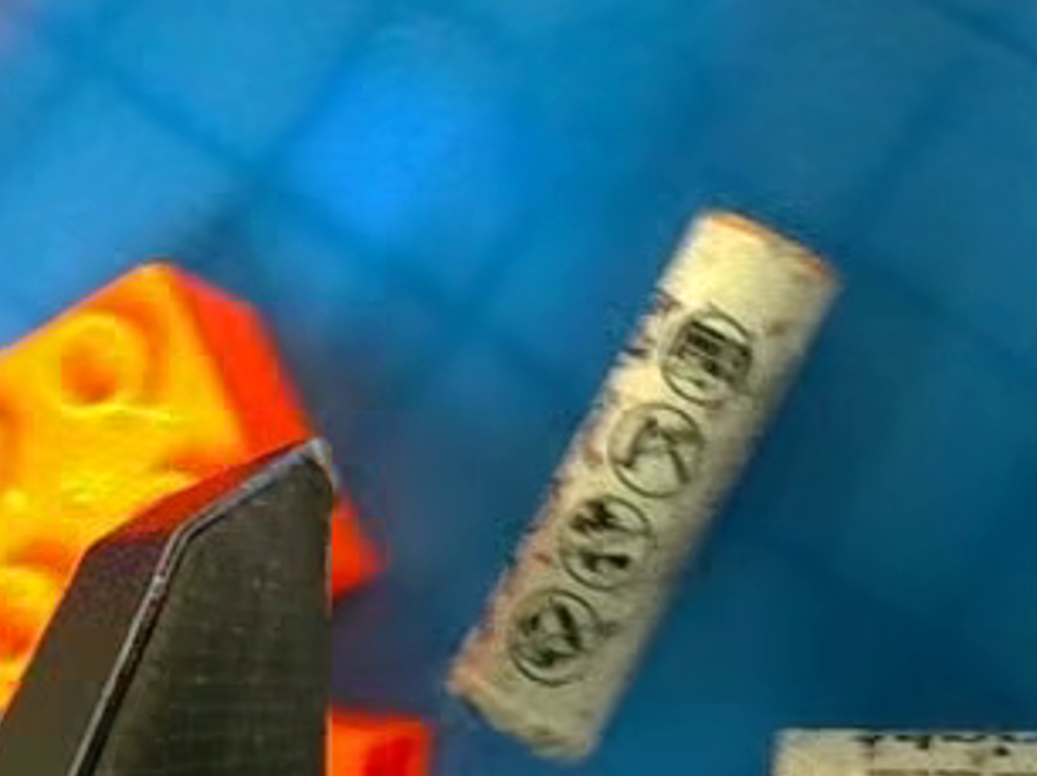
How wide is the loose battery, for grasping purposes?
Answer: 0.5 in
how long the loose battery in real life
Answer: 2.0 in
